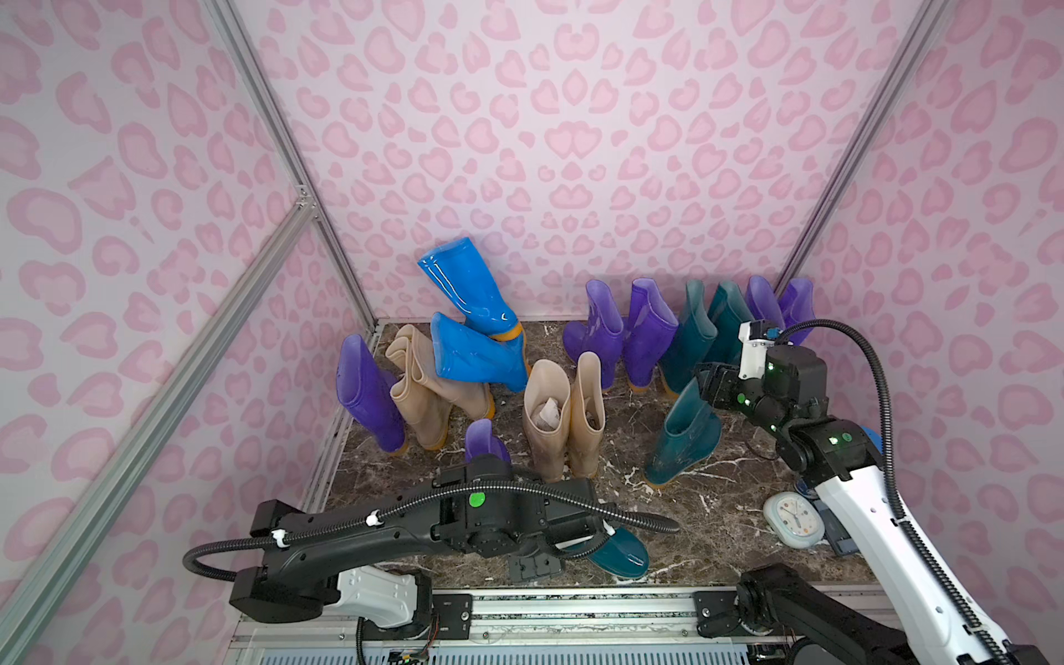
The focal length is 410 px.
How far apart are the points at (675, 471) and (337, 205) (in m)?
0.992
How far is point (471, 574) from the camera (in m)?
0.802
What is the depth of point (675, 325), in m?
0.854
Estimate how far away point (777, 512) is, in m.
0.835
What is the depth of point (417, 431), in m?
0.904
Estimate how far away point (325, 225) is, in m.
0.994
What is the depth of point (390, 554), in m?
0.387
